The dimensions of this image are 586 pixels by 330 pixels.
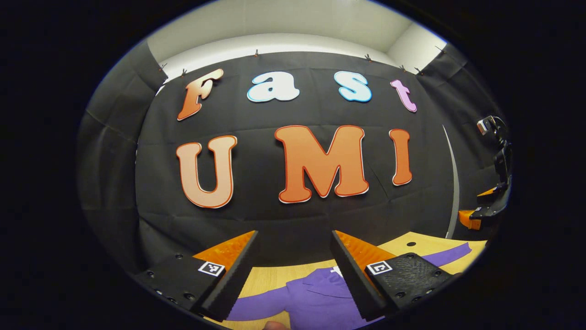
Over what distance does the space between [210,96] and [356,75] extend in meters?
0.82

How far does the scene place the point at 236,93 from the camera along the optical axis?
0.59 meters

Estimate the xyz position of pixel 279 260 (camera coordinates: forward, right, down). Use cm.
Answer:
(58.1, -6.4, 50.2)

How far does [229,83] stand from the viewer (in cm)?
59.7

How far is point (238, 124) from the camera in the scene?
22.55 inches

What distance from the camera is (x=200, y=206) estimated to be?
54.6 cm

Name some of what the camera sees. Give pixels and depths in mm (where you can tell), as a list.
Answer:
- wooden table (270, 277): 502 mm
- purple long-sleeved garment (316, 298)

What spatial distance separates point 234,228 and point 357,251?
0.60 metres

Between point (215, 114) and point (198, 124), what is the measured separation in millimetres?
107

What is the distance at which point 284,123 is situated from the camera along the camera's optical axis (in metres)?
0.58

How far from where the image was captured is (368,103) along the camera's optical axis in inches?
24.11

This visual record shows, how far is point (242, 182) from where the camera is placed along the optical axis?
55.5 centimetres

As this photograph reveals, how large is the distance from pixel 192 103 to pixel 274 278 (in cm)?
109.1

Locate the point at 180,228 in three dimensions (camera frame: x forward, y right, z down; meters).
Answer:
(0.519, -0.568, 0.342)

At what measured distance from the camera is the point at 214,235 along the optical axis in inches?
21.62
